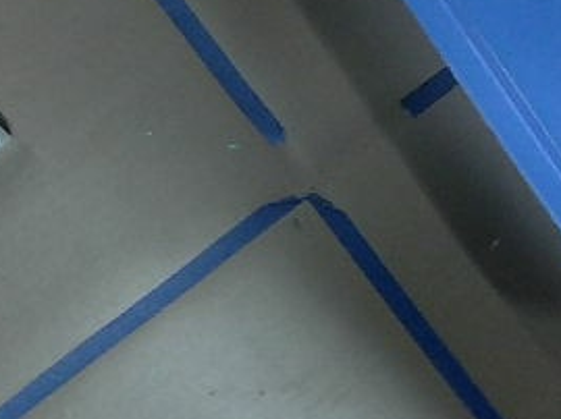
From the lens, the point at (x=530, y=254) is about 39.0 centimetres away.
Judging by eye, the point at (x=327, y=270) is 38.9 centimetres from the camera.
Going straight from the point at (x=327, y=270) to the point at (x=231, y=34) covers 10.2 centimetres.
Measured in 3D, the distance from the point at (x=370, y=15) to the point at (x=28, y=245) is 16.4 centimetres.
The point at (x=362, y=370) lies at roughly 39.6 centimetres from the camera.
The distance from the camera to the point at (x=28, y=245) is 38.5 centimetres.
The distance from the point at (x=362, y=370) to the point at (x=530, y=254) is 8.3 centimetres.
